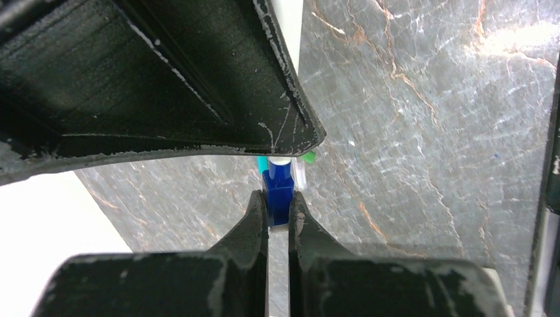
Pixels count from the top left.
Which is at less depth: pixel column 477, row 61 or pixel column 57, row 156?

Pixel column 57, row 156, it seems.

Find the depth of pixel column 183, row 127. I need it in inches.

I'd say 3.1in.

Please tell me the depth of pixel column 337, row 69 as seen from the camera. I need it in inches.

Its depth is about 10.4in.

